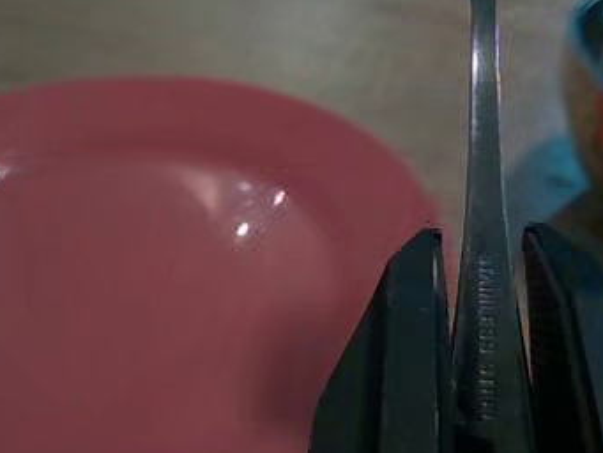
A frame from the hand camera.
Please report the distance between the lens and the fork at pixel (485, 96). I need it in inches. 5.2 inches
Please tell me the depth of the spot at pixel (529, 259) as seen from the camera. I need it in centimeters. 9.5 centimeters
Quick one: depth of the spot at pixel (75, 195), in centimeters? 25.1 centimeters
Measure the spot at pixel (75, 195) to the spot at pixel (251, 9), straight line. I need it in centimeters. 18.3 centimeters
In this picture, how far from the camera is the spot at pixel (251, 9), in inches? 15.4 inches
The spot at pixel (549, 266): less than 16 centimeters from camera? yep
